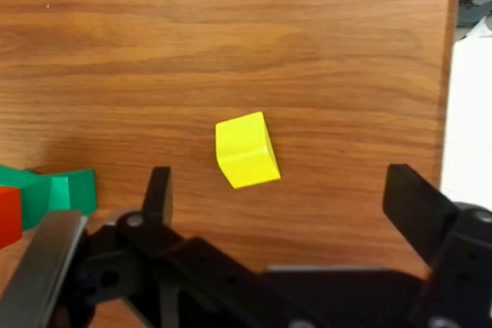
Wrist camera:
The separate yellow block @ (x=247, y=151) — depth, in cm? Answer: About 21.2 cm.
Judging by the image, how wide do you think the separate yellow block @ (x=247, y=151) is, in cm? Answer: About 3.1 cm.
